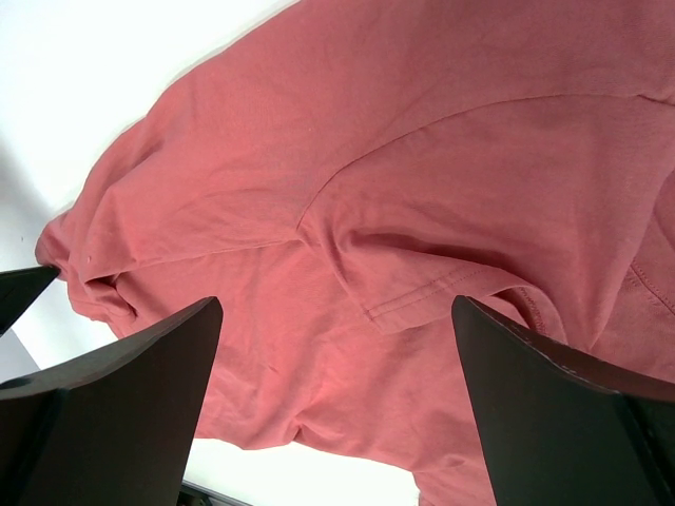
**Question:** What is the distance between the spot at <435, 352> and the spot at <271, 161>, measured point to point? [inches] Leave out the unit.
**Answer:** 6.9

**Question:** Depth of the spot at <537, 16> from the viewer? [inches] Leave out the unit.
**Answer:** 6.9

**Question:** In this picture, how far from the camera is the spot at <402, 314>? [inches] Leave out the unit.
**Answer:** 10.7

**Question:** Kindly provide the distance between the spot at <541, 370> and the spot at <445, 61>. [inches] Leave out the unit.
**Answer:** 6.4

